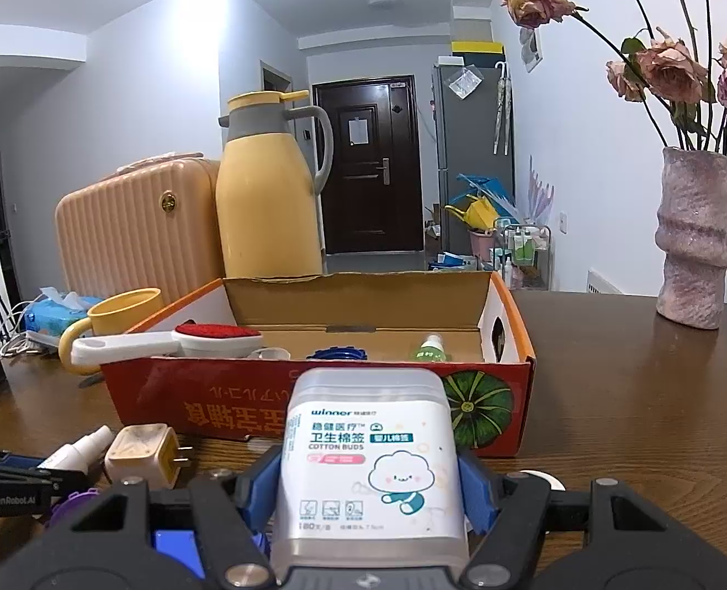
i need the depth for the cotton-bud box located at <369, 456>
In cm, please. Looks like 11.7 centimeters.
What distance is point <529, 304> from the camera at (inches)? Estimated at 21.4 inches.
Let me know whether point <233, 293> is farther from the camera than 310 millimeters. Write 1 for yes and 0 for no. 1
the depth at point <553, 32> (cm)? Looks like 147.5 centimeters.
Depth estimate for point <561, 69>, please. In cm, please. Close to 149.3 centimeters.
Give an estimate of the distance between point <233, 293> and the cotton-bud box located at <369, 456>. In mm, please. roughly 421 millimeters
